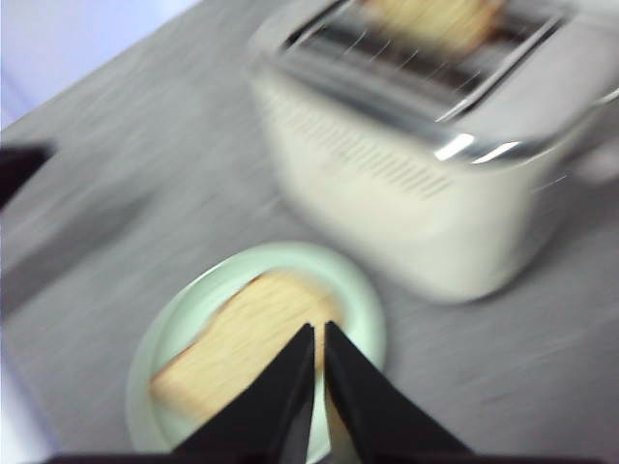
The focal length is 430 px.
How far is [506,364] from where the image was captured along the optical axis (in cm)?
34.2

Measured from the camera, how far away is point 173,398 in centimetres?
35.8

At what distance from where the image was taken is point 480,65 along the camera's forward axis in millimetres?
277

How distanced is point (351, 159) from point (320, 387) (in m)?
0.18

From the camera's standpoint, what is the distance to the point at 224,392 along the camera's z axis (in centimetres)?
35.2

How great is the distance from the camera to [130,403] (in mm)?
380

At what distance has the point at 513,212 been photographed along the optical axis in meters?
0.28

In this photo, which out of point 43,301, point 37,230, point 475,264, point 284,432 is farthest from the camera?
point 37,230

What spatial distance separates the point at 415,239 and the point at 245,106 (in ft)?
1.24

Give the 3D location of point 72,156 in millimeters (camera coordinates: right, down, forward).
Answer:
(-342, -104, 611)

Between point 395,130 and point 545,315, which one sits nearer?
point 395,130

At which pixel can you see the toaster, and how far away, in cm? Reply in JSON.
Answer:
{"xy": [387, 185], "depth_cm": 29.8}

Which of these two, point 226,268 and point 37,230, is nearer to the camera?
point 226,268

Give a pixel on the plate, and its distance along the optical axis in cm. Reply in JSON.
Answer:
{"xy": [358, 291], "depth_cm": 39.2}

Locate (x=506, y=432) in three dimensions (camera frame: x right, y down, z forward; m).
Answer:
(0.136, 0.145, 0.315)

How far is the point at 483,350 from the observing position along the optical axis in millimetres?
352

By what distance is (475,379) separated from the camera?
0.34 m

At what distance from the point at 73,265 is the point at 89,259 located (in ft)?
0.06

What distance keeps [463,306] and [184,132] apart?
0.43 m
